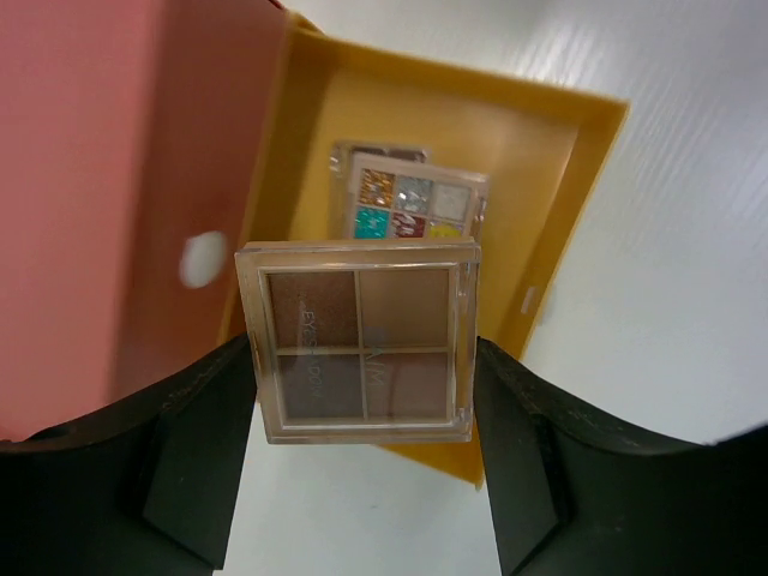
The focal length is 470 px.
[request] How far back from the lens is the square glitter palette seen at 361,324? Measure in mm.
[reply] 133
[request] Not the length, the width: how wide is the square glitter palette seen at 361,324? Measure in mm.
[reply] 64
